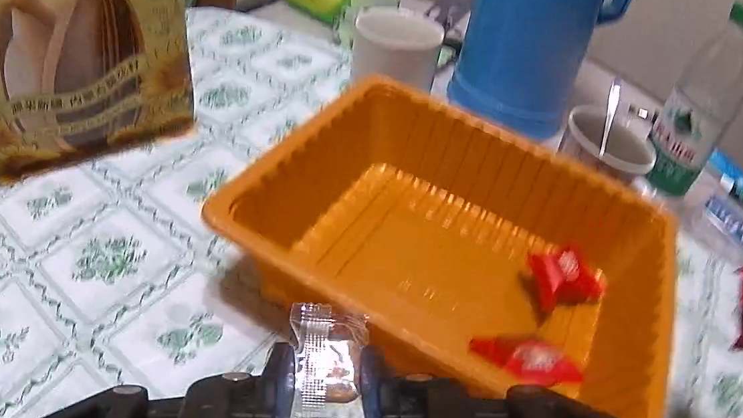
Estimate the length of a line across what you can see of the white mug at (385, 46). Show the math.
Actual span ≈ 7.6 cm
Edges: (353, 42), (438, 54)
Span in the image = √((438 − 353)² + (54 − 42)²) = 86 px
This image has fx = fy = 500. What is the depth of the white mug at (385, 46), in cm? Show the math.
Depth = focal length × actual span ÷ span in the image = 500 × 7.6 ÷ 86 = 44.2 cm
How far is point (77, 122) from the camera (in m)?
0.35
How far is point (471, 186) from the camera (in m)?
0.38
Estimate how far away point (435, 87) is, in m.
0.52
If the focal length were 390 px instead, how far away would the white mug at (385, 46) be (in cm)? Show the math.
Depth = focal length × actual span ÷ span in the image = 390 × 7.6 ÷ 86 = 34.5 cm
